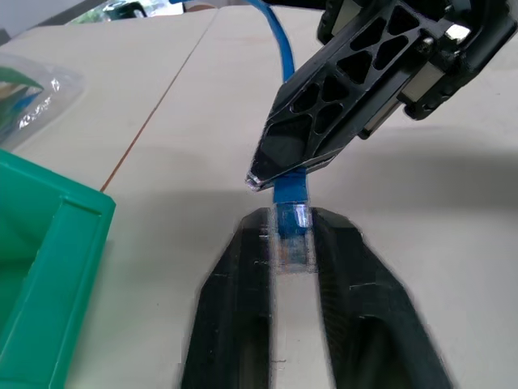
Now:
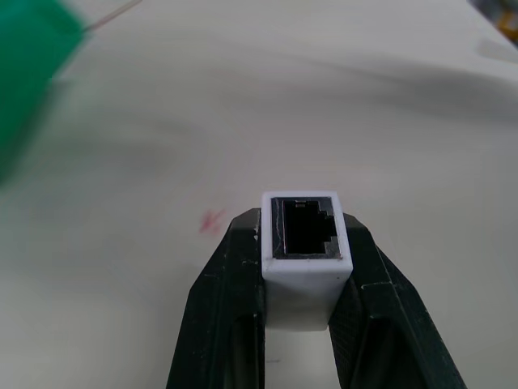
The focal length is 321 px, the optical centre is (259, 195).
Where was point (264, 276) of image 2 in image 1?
on the gripper
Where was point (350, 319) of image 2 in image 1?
on the gripper
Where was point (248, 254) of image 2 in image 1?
on the gripper
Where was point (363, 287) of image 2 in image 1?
on the gripper
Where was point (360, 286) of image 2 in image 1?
on the gripper
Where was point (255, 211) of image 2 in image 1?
on the gripper
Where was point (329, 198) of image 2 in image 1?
moved
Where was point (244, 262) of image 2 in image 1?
on the gripper
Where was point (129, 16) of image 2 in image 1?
[141, 149]
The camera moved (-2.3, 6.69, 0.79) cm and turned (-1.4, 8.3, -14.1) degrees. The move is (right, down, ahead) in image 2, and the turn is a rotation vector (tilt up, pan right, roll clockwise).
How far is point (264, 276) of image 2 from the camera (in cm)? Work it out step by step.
Same point in image 1: it moves with the camera, so can't triangulate
Depth: about 6.5 cm
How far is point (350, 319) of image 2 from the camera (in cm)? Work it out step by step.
Same point in image 1: it moves with the camera, so can't triangulate
Depth: about 6.4 cm
